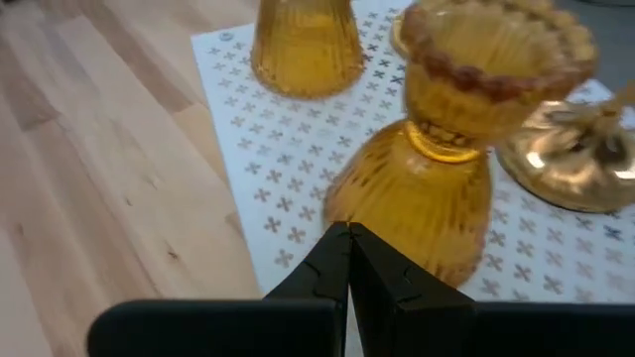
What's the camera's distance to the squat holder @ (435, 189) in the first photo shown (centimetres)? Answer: Approx. 10.9cm.
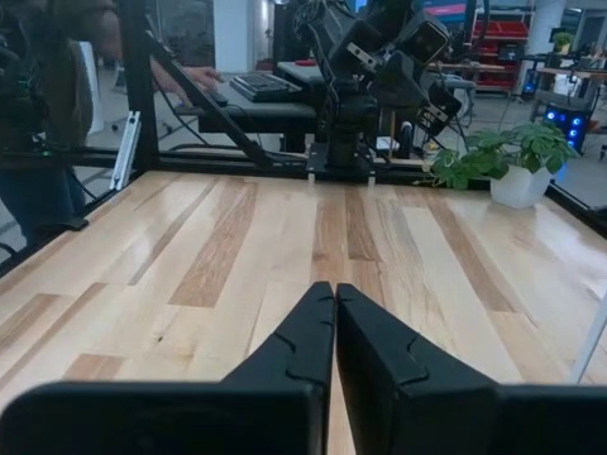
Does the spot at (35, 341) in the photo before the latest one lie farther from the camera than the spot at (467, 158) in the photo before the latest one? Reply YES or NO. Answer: YES.
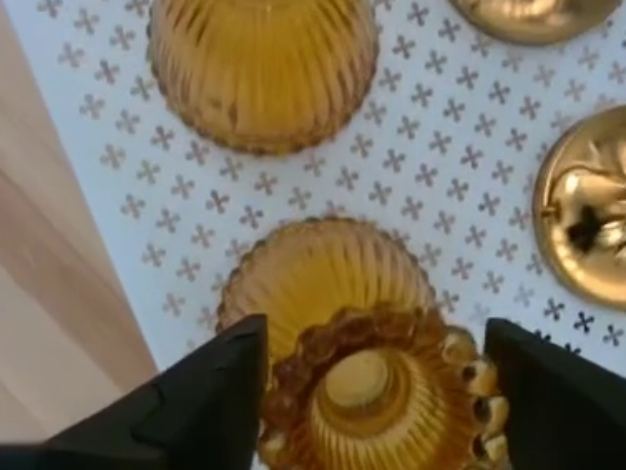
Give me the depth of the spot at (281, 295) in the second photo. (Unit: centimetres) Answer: Approx. 40.7cm.
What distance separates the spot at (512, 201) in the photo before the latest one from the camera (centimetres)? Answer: Approx. 64.2cm.
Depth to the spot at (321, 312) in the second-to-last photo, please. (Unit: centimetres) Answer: Approx. 8.4cm.
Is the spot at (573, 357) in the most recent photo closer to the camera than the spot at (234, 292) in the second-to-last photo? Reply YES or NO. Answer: YES.
